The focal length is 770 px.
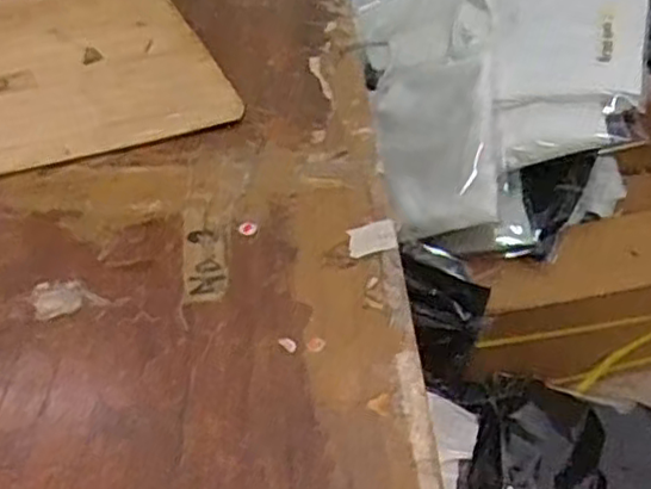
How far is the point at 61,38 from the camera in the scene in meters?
0.609

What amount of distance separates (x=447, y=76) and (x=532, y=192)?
8.22 inches

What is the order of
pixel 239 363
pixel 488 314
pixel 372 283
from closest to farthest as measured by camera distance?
1. pixel 239 363
2. pixel 372 283
3. pixel 488 314

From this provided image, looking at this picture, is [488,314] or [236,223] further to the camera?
[488,314]

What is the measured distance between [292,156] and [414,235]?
0.580 meters

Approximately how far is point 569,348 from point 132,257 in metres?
0.924

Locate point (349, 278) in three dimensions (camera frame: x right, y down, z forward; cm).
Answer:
(1.3, 1.9, 43.0)

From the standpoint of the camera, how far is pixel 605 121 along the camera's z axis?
3.626ft

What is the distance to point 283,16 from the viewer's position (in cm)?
65.1

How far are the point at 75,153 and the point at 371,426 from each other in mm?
279

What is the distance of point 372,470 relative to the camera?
13.23 inches

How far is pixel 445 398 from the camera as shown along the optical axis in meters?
1.091

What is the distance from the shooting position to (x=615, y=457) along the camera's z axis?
1159 mm

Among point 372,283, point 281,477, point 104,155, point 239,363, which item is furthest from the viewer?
point 104,155

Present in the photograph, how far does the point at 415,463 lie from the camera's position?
1.114ft

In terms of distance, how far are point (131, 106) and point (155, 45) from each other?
0.085m

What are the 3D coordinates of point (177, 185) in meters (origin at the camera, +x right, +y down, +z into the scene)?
(-0.093, -0.037, 0.483)

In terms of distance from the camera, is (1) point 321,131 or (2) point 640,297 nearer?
(1) point 321,131

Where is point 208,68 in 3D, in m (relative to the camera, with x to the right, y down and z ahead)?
(-0.088, -0.130, 0.582)

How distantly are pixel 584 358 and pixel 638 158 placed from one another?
1.072 feet

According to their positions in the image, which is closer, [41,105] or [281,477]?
[281,477]

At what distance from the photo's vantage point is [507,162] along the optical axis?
43.14 inches

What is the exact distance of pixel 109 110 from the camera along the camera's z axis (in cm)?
54.2
